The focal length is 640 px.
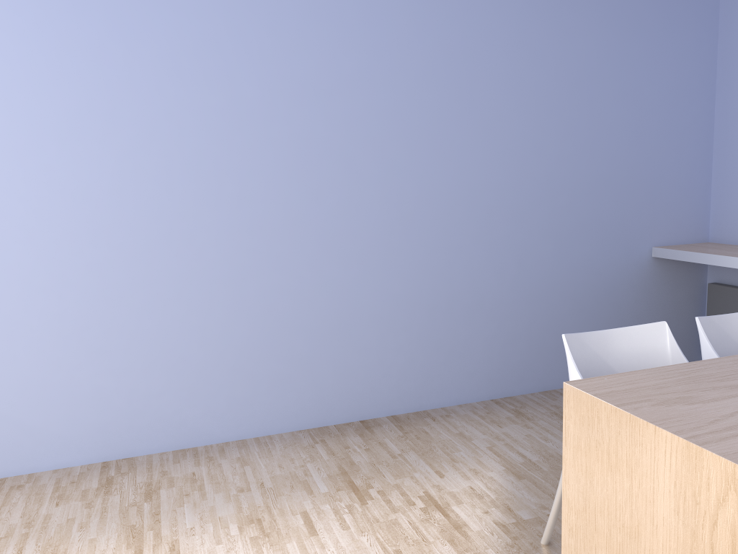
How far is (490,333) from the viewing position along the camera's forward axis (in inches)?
148

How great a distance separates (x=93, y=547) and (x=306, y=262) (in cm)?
161

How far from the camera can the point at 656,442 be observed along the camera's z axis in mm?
1553

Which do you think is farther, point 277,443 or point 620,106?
point 620,106

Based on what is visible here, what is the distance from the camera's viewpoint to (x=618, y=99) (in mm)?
3837

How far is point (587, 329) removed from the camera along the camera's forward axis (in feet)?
13.1

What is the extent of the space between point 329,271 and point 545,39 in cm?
181

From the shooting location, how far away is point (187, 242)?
10.3 ft

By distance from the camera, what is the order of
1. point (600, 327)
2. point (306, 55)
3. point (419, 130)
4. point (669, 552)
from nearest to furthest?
point (669, 552) < point (306, 55) < point (419, 130) < point (600, 327)

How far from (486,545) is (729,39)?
3433 mm

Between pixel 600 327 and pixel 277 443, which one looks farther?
pixel 600 327

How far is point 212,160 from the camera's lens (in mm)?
3133

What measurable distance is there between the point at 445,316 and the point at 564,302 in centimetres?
80

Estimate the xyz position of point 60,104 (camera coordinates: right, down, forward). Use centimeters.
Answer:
(-140, -78, 289)

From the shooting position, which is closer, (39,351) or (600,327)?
(39,351)

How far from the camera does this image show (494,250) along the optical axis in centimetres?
370

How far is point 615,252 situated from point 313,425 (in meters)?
2.13

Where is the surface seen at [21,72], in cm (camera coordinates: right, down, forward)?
(-153, -90, 282)

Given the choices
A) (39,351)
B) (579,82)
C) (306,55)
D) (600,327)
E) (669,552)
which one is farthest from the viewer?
(600,327)

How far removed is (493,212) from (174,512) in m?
2.27

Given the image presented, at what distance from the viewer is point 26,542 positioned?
246 cm

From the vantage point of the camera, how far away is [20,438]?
3021 mm

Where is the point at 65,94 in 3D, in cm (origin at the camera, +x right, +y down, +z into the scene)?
(-137, -82, 289)
